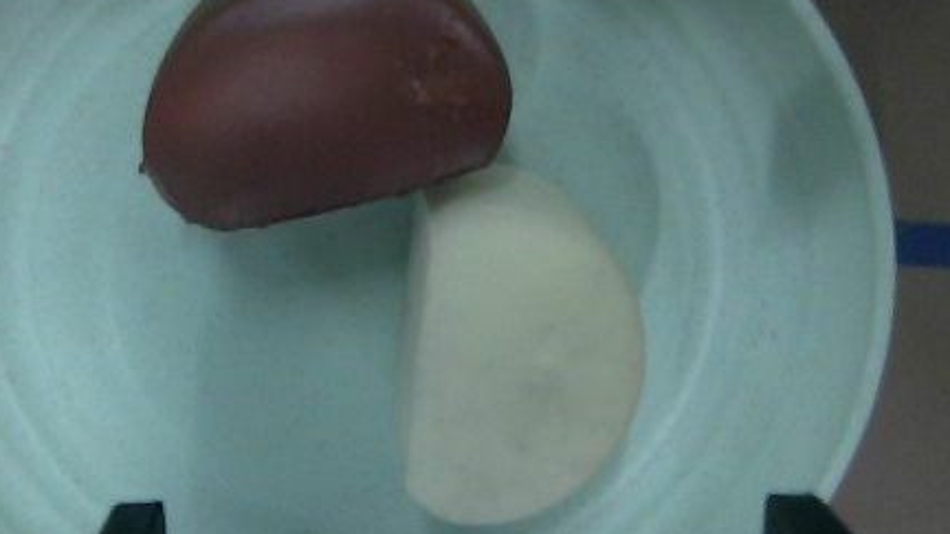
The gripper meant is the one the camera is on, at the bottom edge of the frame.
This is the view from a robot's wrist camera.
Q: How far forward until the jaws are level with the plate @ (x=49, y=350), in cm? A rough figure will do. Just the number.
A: 5
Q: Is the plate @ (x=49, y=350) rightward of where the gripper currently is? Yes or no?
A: No.
